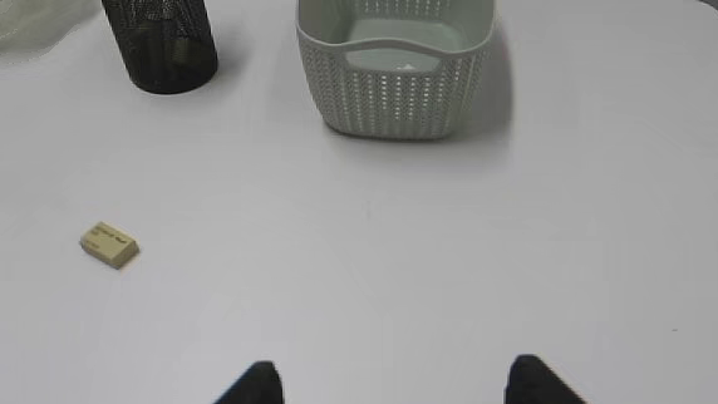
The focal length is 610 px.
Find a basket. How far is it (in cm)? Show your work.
Position in the image: (422, 72)
Opposite edges: (305, 69), (481, 69)
Apparent span = 481 − 305 = 176 px
Physical span ≈ 12.7 cm
Depth = focal length × physical span ÷ apparent span = 610 × 12.7 ÷ 176 = 44.0 cm
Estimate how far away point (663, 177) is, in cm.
47.0
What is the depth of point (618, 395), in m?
0.36
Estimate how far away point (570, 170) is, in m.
0.47
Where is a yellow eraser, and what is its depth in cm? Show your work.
Position in the image: (109, 245)
Opposite edges: (86, 232), (132, 257)
Apparent span = √((132 − 86)² + (257 − 232)²) = 52 px
Physical span ≈ 3.5 cm
Depth = focal length × physical span ÷ apparent span = 610 × 3.5 ÷ 52 = 41.1 cm
